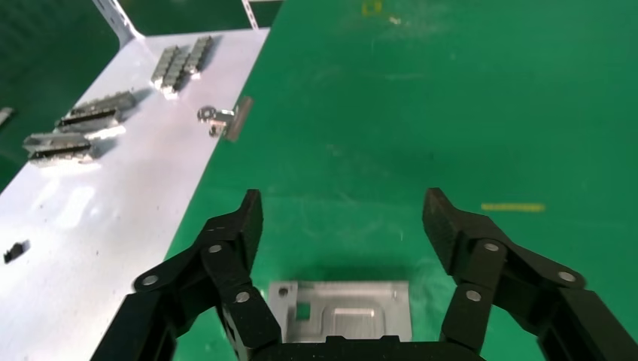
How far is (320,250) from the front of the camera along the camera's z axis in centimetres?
30.5

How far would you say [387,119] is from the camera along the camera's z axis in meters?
0.387

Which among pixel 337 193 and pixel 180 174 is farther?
pixel 180 174

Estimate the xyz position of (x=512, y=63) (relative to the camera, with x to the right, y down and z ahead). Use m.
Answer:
(0.240, -0.151, 0.404)

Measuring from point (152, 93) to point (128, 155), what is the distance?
0.163 m

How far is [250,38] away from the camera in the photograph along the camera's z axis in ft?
2.371

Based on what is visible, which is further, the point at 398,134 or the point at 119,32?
the point at 119,32

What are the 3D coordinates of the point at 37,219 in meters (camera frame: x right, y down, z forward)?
(-0.459, 0.056, 0.529)

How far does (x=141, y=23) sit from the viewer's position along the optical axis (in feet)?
2.542

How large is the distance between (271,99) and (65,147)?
1.343 ft

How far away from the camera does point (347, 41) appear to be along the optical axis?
47.9 cm

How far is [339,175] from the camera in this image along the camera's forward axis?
1.154 feet

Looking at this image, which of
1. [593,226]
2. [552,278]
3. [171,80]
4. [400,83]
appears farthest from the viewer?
[171,80]

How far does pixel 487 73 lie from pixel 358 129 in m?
0.179

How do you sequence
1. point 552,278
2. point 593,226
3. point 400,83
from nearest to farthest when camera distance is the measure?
point 552,278 < point 593,226 < point 400,83

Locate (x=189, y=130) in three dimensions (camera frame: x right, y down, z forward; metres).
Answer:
(-0.228, -0.095, 0.575)

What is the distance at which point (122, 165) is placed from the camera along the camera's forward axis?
21.59 inches

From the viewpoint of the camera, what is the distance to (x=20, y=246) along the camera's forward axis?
1.675 feet

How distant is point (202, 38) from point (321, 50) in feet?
1.282

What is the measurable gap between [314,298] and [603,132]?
33.2cm

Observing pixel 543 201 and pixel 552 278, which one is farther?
pixel 543 201

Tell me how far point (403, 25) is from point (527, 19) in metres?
0.164

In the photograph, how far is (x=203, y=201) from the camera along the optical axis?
14.06 inches
